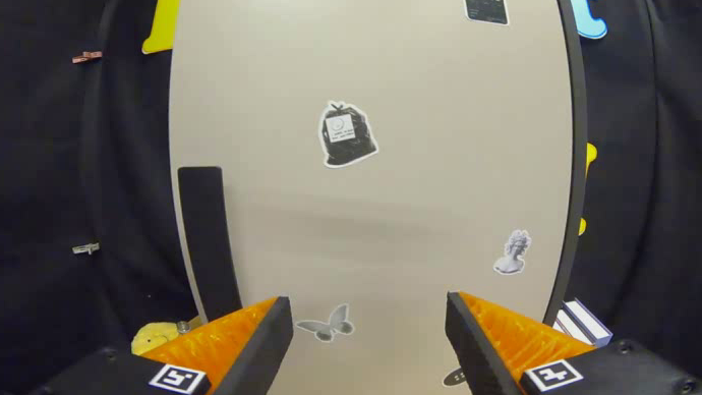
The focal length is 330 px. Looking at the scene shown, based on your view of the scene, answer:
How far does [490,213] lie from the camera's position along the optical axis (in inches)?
10.29

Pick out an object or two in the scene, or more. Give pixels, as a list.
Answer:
- shoe cabinet door (371, 186)
- dark vertical handle (208, 242)

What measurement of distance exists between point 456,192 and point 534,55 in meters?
0.155

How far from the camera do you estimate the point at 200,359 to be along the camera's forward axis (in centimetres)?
9.6

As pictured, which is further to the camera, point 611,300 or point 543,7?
point 611,300

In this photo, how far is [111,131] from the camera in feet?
2.594

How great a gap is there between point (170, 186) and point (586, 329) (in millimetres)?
984

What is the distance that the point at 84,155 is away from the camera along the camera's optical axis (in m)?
0.766

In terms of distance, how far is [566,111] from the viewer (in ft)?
0.787

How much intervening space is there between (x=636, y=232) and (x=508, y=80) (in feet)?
2.772

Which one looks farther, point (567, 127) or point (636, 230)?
point (636, 230)

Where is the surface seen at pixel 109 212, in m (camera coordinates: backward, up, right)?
(-0.821, -0.078, -0.732)

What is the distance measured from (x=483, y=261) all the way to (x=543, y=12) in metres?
0.265

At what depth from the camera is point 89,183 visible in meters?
0.787

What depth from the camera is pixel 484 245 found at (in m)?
0.268

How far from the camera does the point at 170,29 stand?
726 mm

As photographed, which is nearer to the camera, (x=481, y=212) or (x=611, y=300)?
(x=481, y=212)

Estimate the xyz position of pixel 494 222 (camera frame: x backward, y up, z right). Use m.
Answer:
(-0.263, -0.027, 0.120)
